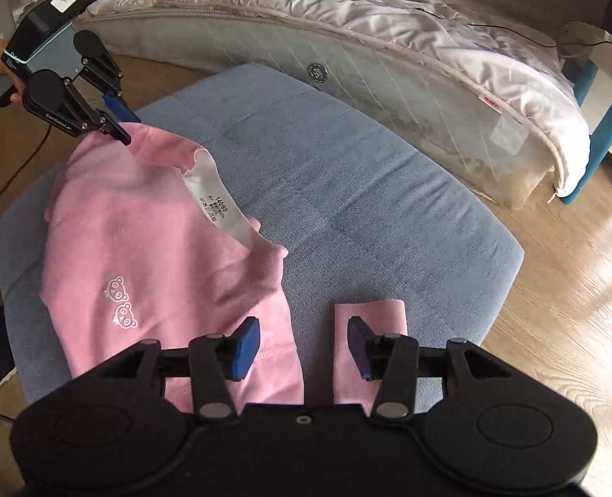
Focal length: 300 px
How far is the grey cushion at (365, 182) from me, looking through this camera? Report lengths in mm.
314 mm
Now determine: the quilted mattress at (406, 77) or the spot at pixel (326, 401), which is farther from the camera?
The quilted mattress at (406, 77)
Measure the straight-line distance from the quilted mattress at (406, 77) to the grey cushion at (365, 182). Report lengths in mm.
236 mm
Estimate depth: the spot at pixel (282, 111). Report lengths in mm.
376 mm
how far the spot at pixel (282, 111) from the spot at pixel (326, 401)
Report lengths in mm.
349 mm
Tell me the distance between the camera and the spot at pixel (370, 314). Report lengths in mm.
230 mm
